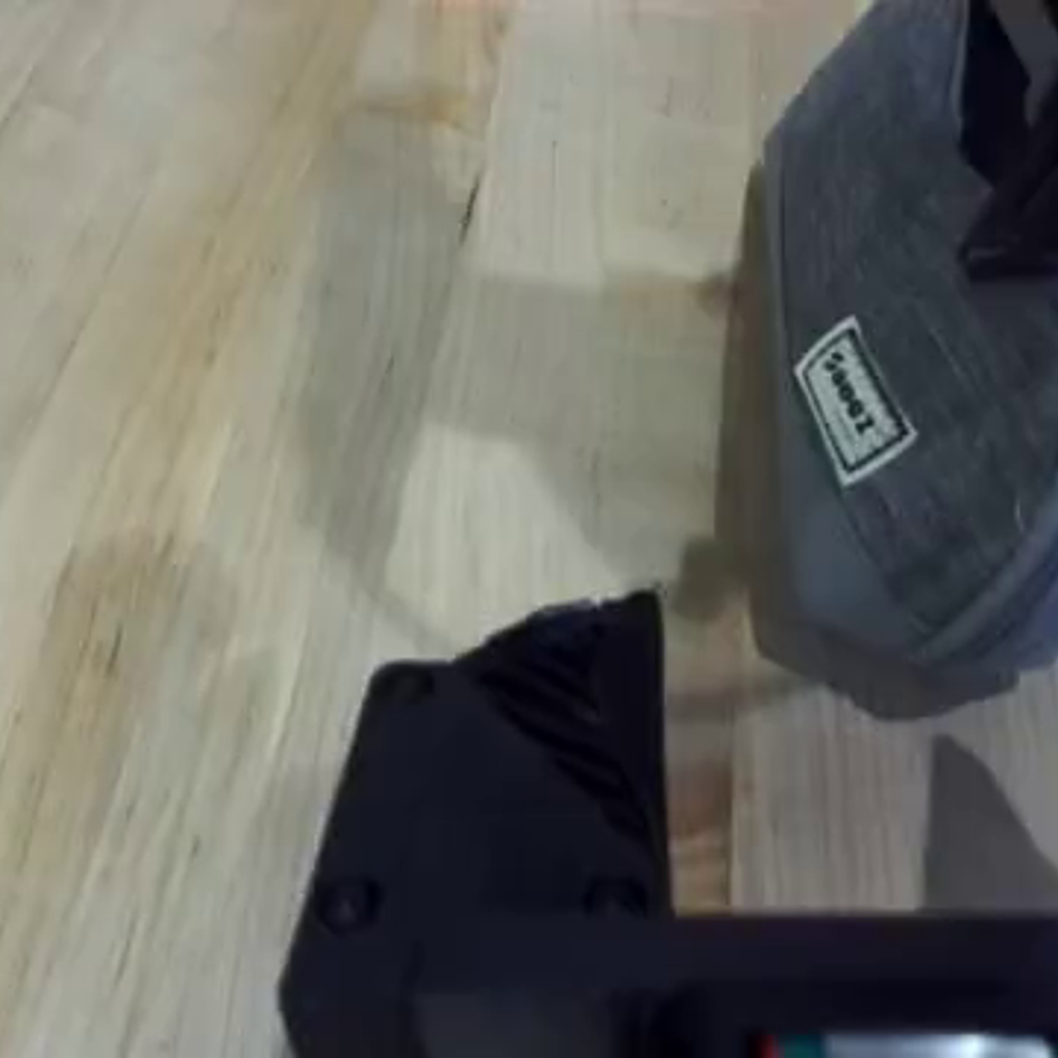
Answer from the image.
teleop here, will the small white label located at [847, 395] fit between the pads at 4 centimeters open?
Yes
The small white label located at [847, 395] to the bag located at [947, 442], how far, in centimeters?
Approximately 3.0 centimeters
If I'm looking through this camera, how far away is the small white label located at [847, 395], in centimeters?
Approximately 25.0 centimeters
